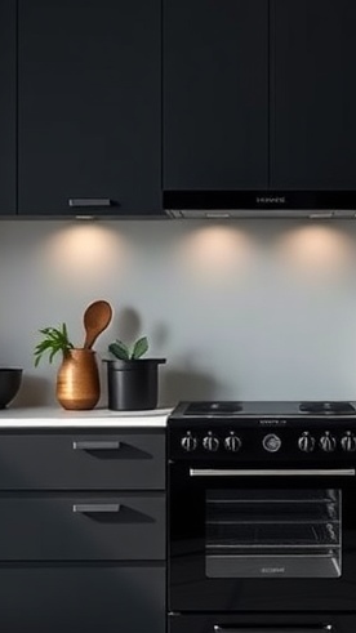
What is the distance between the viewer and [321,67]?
16.4 ft

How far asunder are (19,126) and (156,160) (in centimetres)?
47

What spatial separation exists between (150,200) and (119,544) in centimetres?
117

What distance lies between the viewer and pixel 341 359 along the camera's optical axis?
536cm

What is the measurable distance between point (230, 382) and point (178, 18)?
130 centimetres

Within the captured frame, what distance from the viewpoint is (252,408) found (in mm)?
5098

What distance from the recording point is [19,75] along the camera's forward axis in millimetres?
5055

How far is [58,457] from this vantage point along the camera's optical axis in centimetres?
479

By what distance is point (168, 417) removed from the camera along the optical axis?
4.83 m

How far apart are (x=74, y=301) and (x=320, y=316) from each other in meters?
0.90

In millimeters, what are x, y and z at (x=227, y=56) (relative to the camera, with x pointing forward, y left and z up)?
(5015, -168, 871)

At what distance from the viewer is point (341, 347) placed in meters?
5.36

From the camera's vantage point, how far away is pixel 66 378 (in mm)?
5175

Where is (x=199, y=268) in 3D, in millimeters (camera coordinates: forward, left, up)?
(5397, -78, 173)

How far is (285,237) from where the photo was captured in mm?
5377

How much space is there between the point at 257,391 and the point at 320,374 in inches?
9.4

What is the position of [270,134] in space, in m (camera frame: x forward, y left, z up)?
(5.00, -0.31, 0.61)

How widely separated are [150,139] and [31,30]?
54cm
